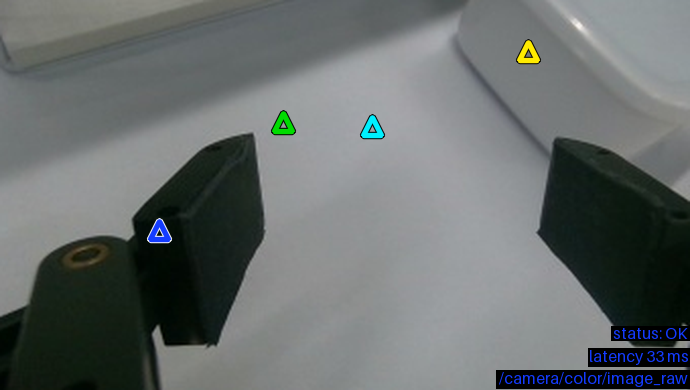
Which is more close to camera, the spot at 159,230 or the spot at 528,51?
the spot at 159,230
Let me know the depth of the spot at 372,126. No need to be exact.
212 millimeters
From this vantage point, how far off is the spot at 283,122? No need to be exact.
204 millimeters
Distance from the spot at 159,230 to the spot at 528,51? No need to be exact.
188 millimeters
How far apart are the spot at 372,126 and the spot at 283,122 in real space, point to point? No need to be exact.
42 millimeters
